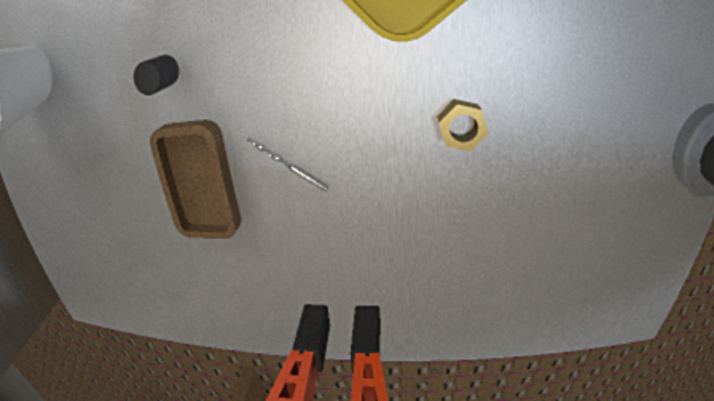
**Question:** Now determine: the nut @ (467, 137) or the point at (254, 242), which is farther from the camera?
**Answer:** The point at (254, 242).

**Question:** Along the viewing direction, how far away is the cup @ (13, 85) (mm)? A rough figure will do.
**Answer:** 228 mm.

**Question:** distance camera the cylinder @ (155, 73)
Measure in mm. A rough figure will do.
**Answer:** 246 mm.

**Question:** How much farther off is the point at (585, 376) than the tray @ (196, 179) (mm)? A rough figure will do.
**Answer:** 1548 mm.

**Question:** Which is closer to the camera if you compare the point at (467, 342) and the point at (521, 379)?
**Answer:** The point at (467, 342).

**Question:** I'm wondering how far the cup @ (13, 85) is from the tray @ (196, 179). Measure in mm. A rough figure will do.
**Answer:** 200 mm.

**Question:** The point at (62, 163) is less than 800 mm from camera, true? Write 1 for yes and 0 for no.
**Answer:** 1

